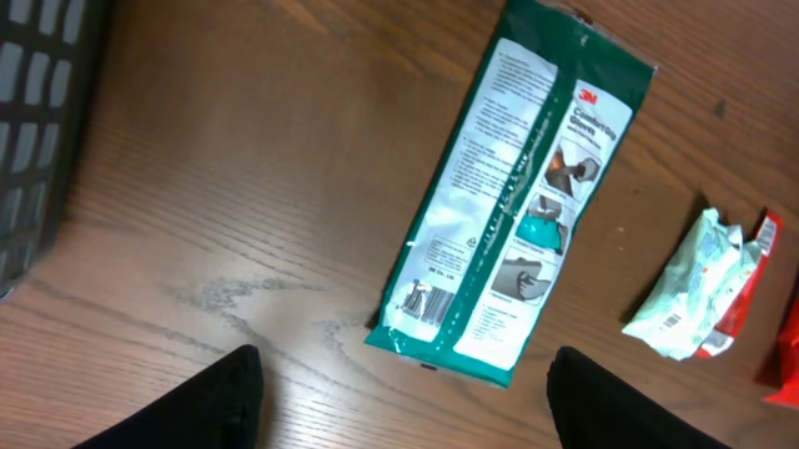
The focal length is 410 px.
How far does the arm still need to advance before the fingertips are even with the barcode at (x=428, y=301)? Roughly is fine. about 195 mm
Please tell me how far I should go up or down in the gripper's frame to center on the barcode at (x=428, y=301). down 126 mm
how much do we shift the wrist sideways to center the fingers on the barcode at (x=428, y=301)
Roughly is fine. right 21 mm
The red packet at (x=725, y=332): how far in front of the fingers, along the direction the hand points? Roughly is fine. about 224 mm
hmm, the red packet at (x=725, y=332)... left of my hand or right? right
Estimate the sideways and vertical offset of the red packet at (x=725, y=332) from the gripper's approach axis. right 304 mm, down 185 mm
